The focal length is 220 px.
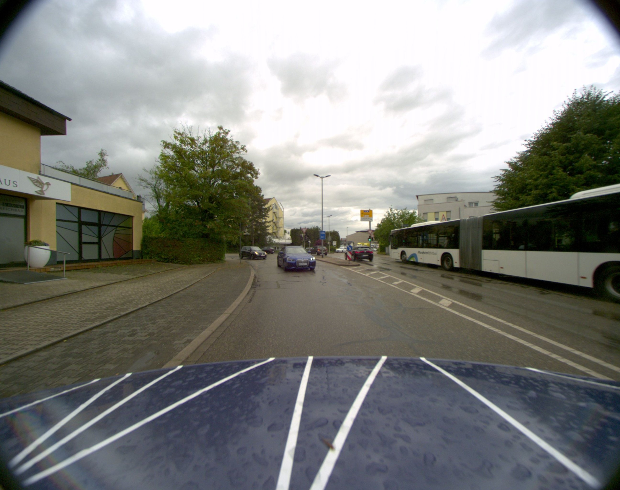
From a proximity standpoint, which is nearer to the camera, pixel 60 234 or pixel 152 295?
pixel 152 295

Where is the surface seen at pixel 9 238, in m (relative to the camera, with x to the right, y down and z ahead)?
(-11.94, -0.34, 8.61)

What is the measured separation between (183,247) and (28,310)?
33.9 feet

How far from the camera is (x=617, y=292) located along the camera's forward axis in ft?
17.2

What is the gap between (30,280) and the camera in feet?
24.7

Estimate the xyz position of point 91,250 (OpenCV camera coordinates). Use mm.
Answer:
(-11861, 168, 11762)

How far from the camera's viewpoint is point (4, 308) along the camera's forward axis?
17.4ft

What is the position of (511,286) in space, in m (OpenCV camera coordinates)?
(7.61, 1.46, 8.26)

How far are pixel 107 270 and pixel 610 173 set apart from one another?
24.2 meters

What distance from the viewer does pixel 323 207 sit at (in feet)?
77.0

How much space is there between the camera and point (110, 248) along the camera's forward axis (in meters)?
12.9

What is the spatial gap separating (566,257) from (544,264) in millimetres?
665

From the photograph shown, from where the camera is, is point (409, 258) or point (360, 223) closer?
point (409, 258)

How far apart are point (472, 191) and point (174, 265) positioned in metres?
50.5

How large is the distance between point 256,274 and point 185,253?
570 cm

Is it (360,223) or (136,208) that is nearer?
(136,208)

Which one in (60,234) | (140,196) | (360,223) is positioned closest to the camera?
(60,234)

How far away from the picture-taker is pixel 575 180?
9787mm

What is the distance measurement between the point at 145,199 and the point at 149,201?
1.69 feet

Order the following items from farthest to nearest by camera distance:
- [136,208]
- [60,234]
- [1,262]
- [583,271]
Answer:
[136,208], [60,234], [1,262], [583,271]

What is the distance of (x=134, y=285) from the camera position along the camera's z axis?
27.9 ft

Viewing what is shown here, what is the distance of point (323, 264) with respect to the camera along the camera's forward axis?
17422 millimetres

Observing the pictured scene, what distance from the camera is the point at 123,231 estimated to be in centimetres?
1369
